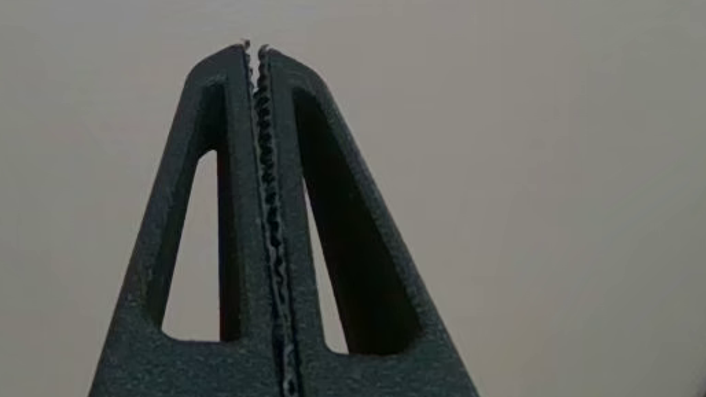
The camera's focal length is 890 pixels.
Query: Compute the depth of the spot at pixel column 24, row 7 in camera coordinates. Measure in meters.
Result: 0.492 m
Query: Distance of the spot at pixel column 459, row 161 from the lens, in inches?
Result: 23.4 in
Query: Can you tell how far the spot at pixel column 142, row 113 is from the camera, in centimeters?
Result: 54.8 cm
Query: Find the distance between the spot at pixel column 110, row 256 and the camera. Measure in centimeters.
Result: 62.4 cm
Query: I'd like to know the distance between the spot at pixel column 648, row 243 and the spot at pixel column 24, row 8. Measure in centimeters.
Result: 44.1 cm
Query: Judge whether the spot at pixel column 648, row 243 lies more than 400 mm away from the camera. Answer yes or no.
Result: yes
